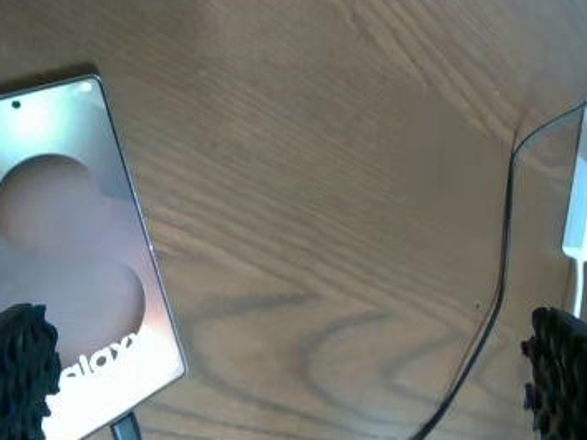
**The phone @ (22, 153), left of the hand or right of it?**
Left

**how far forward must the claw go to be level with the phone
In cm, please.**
13.5 cm

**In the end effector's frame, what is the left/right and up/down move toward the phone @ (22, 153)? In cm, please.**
Left: 12.1 cm, then down: 3.2 cm

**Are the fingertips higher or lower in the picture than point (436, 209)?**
Lower

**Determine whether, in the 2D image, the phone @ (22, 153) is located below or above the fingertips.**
Above

